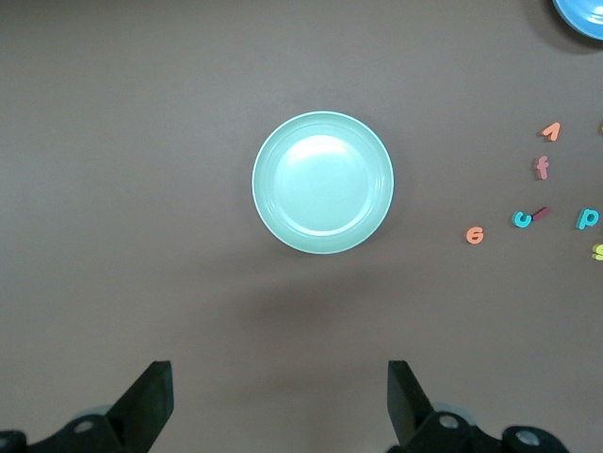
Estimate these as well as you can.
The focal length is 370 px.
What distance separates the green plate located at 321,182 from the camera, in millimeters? About 524 millimeters.
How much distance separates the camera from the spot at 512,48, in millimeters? About 502 millimeters.
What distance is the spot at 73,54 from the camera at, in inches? About 19.5 inches.
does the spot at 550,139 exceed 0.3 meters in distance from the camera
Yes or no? Yes.
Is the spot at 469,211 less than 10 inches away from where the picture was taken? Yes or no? No.
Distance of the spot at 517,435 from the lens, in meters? About 0.097 meters.
